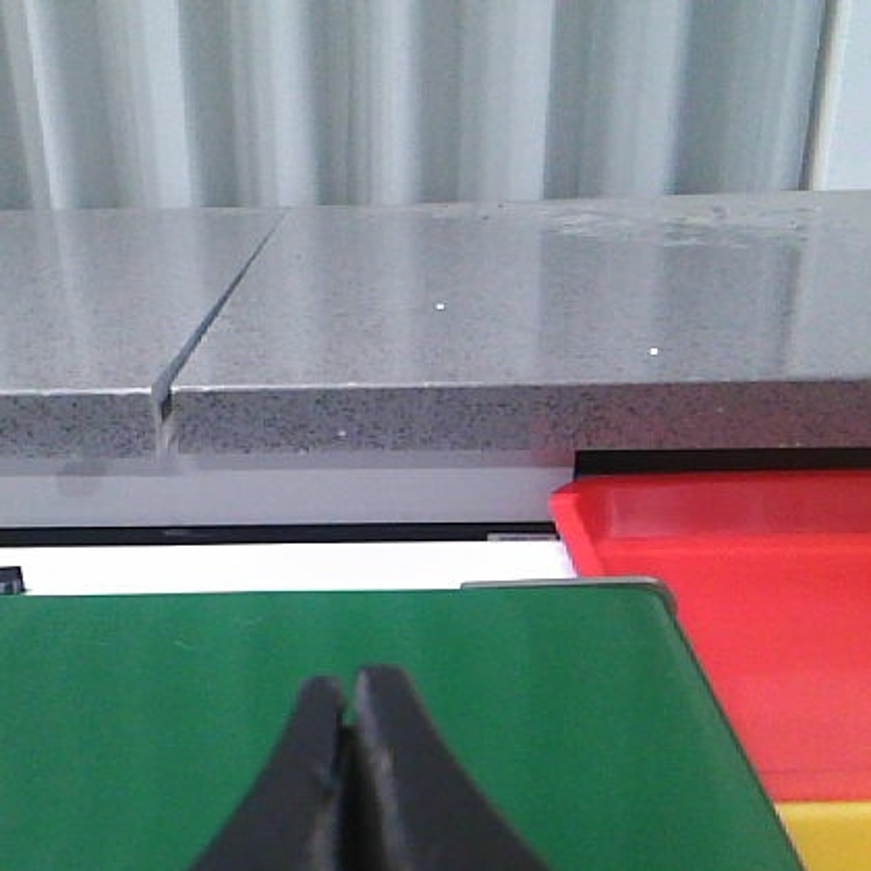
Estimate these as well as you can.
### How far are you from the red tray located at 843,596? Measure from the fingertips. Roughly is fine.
17 inches

